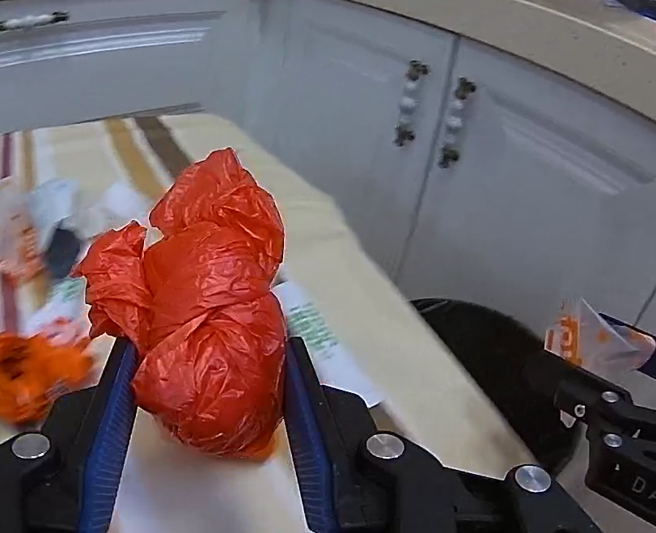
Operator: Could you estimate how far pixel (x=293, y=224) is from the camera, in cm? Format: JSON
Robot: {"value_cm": 35.7}
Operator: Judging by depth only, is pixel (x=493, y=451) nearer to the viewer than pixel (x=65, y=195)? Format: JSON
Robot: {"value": true}
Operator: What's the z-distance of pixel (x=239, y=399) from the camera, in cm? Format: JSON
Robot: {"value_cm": 10.6}
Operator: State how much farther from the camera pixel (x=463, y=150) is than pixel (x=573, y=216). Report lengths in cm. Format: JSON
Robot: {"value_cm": 9.2}
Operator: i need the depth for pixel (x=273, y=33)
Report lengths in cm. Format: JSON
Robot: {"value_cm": 80.7}
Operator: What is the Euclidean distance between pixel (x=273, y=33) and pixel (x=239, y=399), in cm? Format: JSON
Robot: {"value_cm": 82.7}
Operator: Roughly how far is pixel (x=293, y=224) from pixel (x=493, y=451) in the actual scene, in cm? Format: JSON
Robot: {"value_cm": 20.8}
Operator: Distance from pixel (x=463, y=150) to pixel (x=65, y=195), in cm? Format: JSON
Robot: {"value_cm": 48.1}
